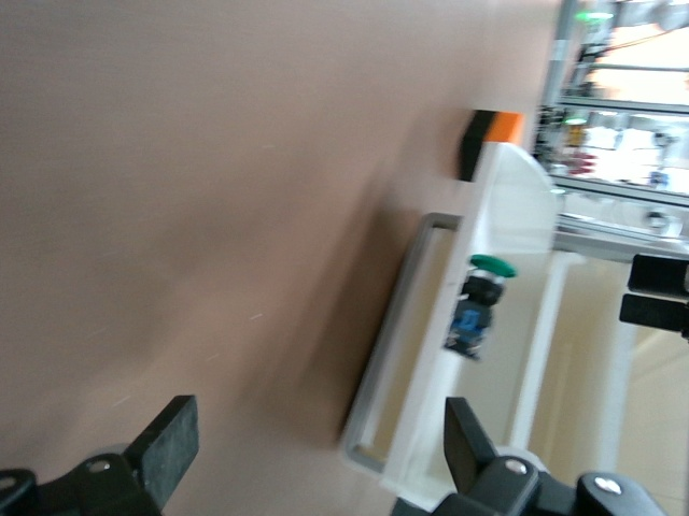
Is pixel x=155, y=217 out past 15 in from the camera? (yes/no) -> No
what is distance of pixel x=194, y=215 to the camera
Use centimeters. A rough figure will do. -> Around 18 cm
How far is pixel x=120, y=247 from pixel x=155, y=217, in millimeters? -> Around 18 mm
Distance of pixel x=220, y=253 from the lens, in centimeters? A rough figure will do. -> Around 20 cm
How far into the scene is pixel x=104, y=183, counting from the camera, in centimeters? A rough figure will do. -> Around 14 cm
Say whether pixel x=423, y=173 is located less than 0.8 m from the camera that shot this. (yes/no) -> Yes
